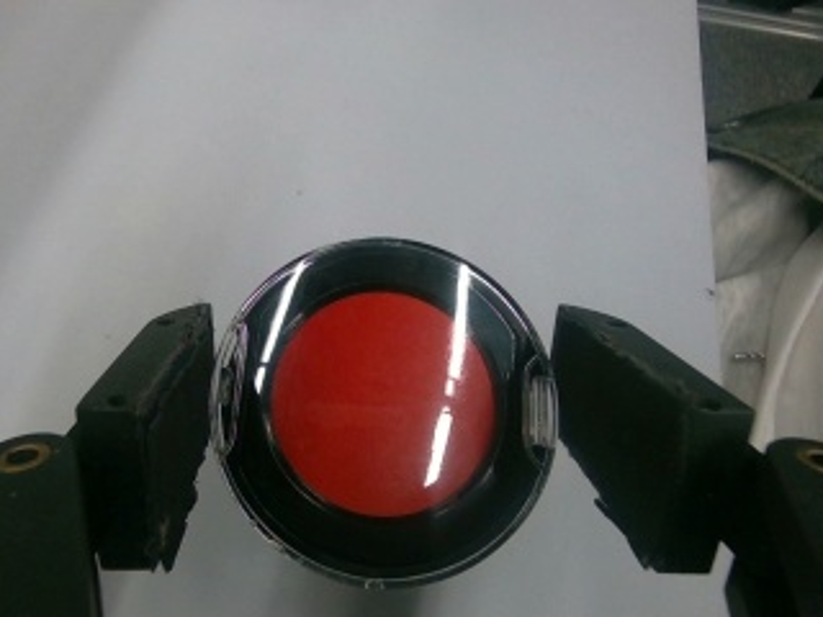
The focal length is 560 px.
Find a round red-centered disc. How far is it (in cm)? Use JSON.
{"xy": [381, 397], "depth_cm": 8.2}
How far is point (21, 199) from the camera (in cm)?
18.1
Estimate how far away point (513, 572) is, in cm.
13.9
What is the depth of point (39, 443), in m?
0.067
